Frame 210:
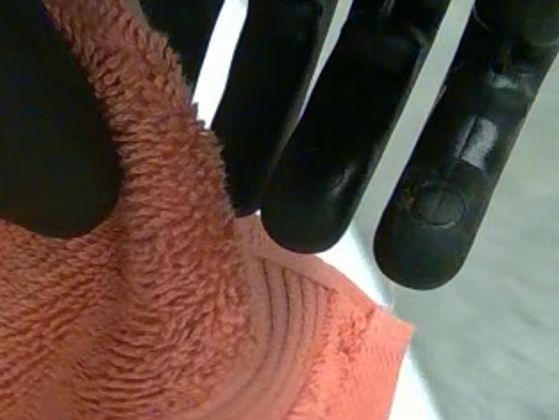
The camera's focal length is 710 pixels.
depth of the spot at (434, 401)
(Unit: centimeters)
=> 51.5 centimeters
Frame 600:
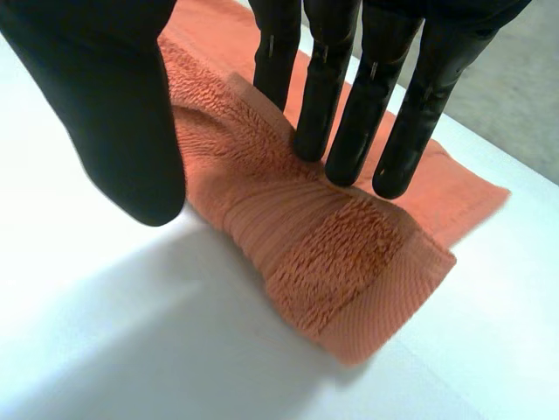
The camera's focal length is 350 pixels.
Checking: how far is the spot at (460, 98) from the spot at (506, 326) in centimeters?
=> 49.9 centimeters
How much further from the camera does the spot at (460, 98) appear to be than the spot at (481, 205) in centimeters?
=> 26.6 centimeters
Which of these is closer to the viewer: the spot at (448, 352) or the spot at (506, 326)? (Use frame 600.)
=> The spot at (448, 352)
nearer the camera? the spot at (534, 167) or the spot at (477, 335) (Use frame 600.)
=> The spot at (477, 335)
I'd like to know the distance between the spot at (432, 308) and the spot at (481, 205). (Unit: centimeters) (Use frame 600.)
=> 18.0 centimeters
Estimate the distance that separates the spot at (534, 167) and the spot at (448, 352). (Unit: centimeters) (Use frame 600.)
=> 52.6 centimeters
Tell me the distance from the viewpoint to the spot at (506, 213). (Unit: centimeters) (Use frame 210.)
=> 52.0 centimeters
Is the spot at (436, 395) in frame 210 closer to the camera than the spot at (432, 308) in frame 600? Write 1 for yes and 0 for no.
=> 0
